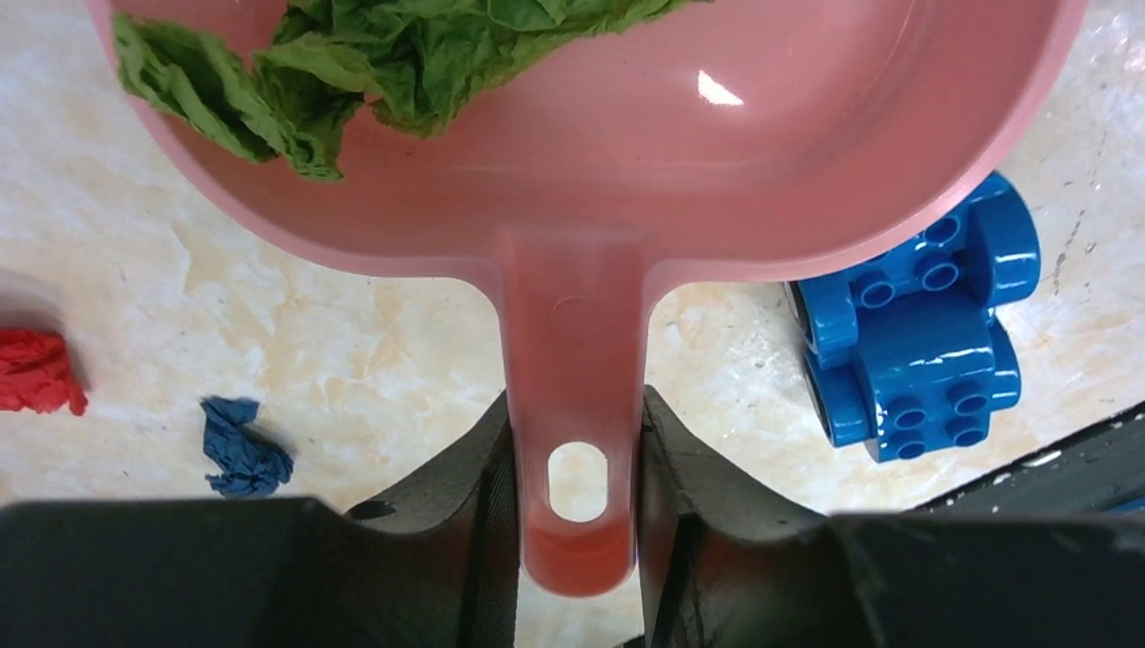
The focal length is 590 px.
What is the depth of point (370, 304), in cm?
18.8
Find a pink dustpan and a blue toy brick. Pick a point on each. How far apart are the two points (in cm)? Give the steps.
Pink dustpan: pixel (733, 145), depth: about 12.0 cm
Blue toy brick: pixel (912, 361), depth: about 15.9 cm
Gap across the image: about 7.5 cm
Depth gap = 15.9 - 12.0 = 3.9 cm
Distance = sqrt(gap across the image^2 + depth gap^2) = sqrt(7.5^2 + 3.9^2) = 8.5 cm
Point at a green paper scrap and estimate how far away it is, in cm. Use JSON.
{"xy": [415, 53], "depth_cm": 9.3}
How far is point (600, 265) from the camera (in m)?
0.099
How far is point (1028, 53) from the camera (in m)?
0.080
